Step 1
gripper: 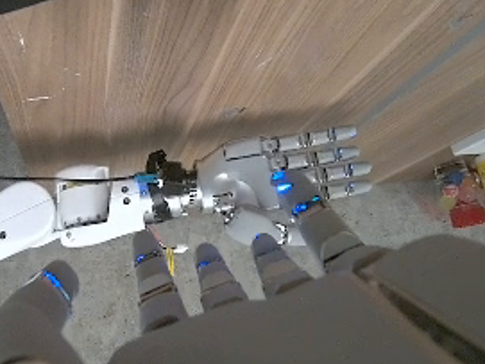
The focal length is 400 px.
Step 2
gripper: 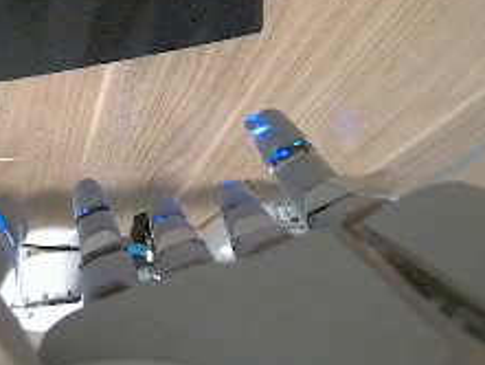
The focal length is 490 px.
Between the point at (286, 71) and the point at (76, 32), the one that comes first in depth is the point at (76, 32).
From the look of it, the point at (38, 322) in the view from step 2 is 19.6 inches from the camera.
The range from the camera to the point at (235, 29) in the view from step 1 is 14.3 inches.
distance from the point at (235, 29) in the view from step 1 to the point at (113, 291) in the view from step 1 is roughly 25.5 inches
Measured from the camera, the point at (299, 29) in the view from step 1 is 15.2 inches away.
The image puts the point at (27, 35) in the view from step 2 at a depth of 8.7 inches.
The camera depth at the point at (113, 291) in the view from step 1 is 32.8 inches.
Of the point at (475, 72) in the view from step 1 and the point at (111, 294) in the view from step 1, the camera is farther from the point at (111, 294) in the view from step 1.
